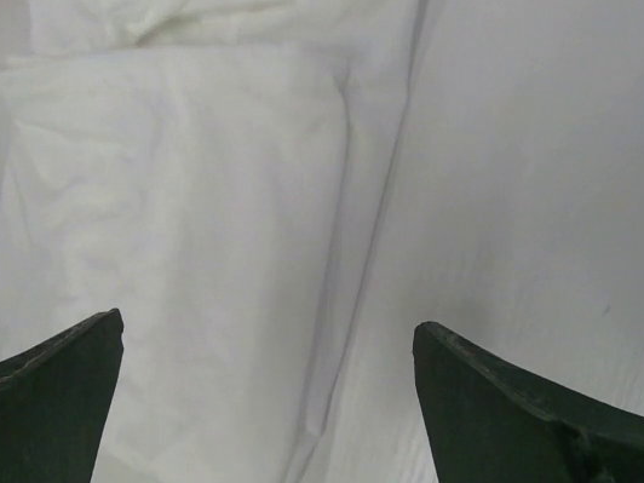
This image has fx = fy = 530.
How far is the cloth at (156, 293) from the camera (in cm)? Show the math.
Physical size ≈ 22.9 cm
Endpoints: (144, 468), (175, 48)
Apparent size = √((175 - 144)² + (468 - 48)²) = 421 px
Depth = focal length × physical size / apparent size = 530 × 22.9 / 421 = 28.8 cm
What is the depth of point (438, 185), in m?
0.226
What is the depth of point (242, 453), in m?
0.256
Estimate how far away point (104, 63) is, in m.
0.306
